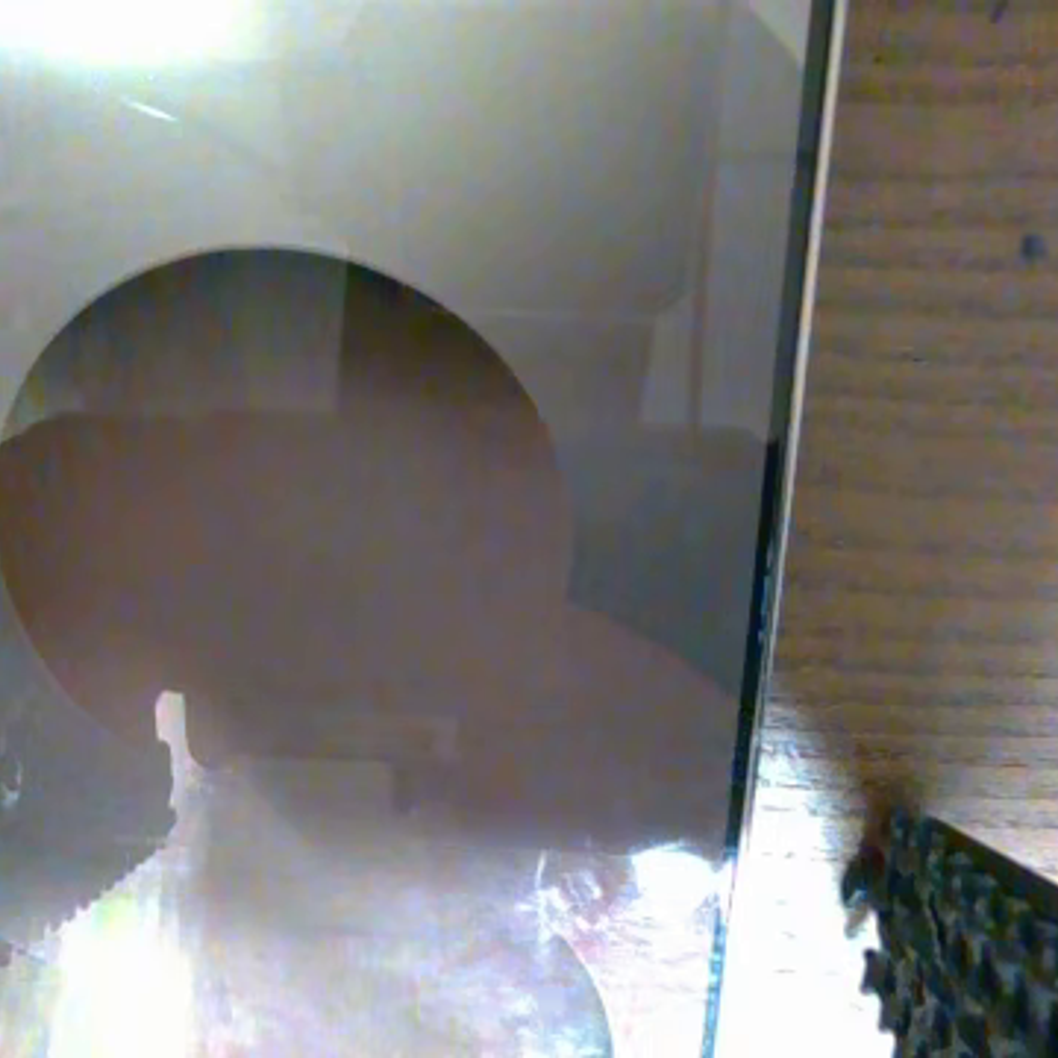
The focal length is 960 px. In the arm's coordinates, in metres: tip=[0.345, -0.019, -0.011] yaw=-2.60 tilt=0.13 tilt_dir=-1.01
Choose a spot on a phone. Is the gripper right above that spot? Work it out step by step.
Phone: pixel (280, 298)
Spot straight below the gripper: (418, 867)
Offset right in the image ~ -0.010 m
Offset up in the image ~ 0.056 m
Image right, in the arm's axes = (cos(yaw), sin(yaw)) = (cos(-2.60), sin(-2.60)) = (-0.857, -0.516)
Image up, in the arm's axes = (-sin(yaw), cos(yaw)) = (0.516, -0.857)
Move = offset right * image right + offset up * image up = -0.010 * (-0.857, -0.516) + 0.056 * (0.516, -0.857) = (0.037, -0.043) m
Goal = tip + move = (0.345, -0.019) + (0.037, -0.043) = (0.382, -0.062) m
Length of the move = sqrt(0.037**2 + (-0.043)**2) = 0.057 m
Lined up (within 0.02 m)? 0.057 >= 0.02, so no
